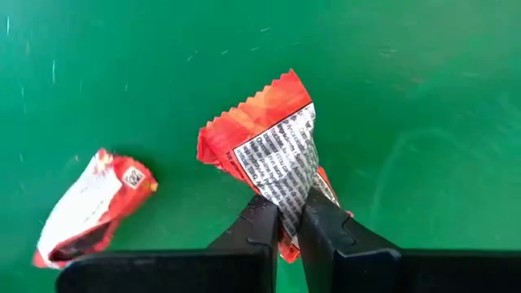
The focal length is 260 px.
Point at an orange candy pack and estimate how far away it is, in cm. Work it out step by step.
Location: (115, 185)
Edge pixels: (64, 193), (111, 235)
Span in pixels = √((111 − 64)² + (235 − 193)²) = 63 px
Real span ≈ 3.1 cm
Distance = focal length × real span / span in pixels = 260 × 3.1 / 63 = 12.8 cm
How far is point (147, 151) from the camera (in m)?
0.132
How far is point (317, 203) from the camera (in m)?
0.085
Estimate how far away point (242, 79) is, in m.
0.118
